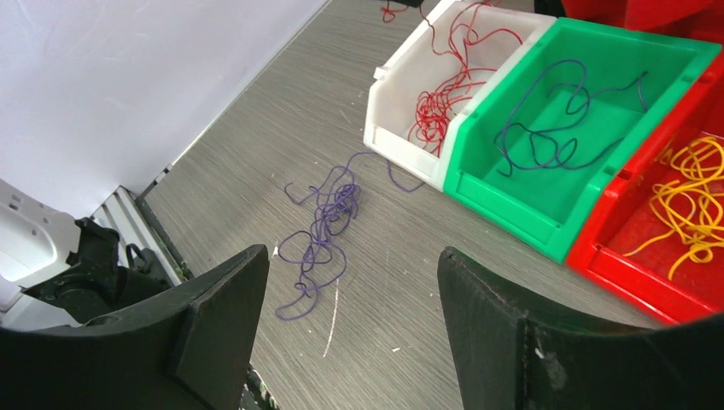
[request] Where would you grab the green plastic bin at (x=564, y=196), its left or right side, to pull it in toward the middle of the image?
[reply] Left.
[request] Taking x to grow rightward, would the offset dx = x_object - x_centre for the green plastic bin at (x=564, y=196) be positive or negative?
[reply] Positive.
